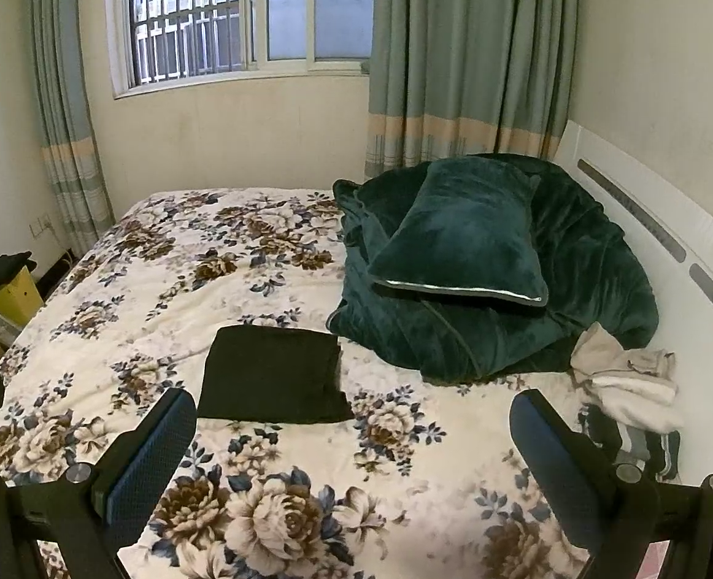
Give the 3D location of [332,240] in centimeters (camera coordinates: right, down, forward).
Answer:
(-9.4, -18.9, 147.7)

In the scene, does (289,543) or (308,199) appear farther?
(308,199)

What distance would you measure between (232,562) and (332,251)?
110.1 centimetres

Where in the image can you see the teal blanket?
(588,284)

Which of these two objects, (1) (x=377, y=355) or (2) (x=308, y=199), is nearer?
(1) (x=377, y=355)

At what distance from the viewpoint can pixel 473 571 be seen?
1.747ft

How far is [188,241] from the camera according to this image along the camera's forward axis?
1475 mm

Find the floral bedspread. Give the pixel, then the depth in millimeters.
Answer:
[159, 296], 1192 millimeters

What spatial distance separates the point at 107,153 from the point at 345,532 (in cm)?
245.2

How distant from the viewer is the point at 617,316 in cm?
88.2

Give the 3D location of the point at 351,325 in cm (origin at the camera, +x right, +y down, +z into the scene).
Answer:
(-1.4, 9.7, 101.2)

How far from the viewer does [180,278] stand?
128.1 centimetres

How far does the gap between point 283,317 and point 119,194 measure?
1836 millimetres

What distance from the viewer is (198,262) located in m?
1.358

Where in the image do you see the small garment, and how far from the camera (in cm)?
(273, 377), 90.5 cm

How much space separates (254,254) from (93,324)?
25.75 inches

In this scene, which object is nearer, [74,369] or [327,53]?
[74,369]

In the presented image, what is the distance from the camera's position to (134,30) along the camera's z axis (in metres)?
1.672

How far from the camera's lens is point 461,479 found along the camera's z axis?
69.5 centimetres

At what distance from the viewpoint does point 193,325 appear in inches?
43.28
